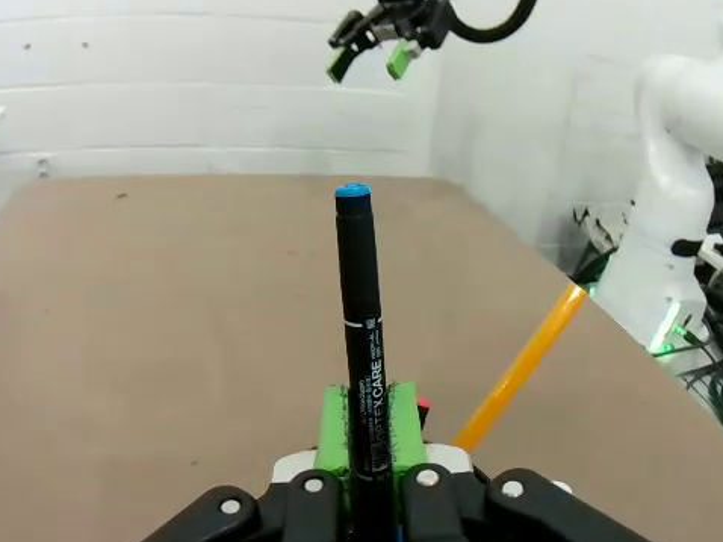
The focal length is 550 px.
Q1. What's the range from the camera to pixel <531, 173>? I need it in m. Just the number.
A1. 1.902

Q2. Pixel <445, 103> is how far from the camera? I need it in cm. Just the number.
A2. 167.2

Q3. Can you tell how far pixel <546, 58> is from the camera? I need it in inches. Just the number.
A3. 66.8

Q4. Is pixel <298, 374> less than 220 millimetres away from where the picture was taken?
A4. no

